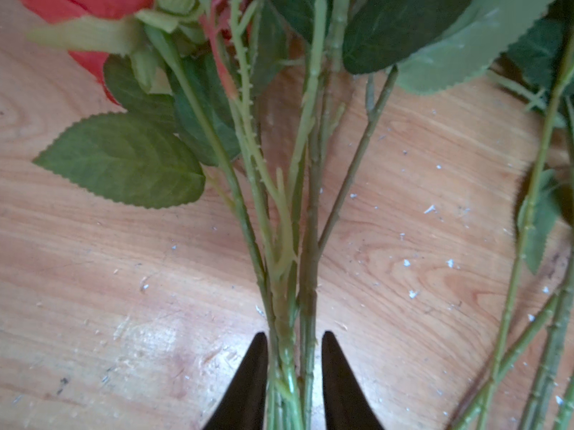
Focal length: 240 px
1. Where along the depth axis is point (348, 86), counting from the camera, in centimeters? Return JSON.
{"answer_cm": 13}
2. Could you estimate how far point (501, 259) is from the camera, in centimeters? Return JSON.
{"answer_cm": 14}
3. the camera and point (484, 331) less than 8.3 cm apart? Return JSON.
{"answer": false}
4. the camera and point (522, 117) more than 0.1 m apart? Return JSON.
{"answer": true}
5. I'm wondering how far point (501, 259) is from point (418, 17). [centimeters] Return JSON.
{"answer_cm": 14}
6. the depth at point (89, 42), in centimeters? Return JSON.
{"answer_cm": 9}
